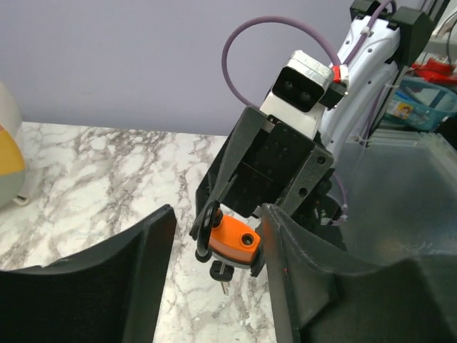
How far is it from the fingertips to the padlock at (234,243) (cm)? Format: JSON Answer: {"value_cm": 5.1}
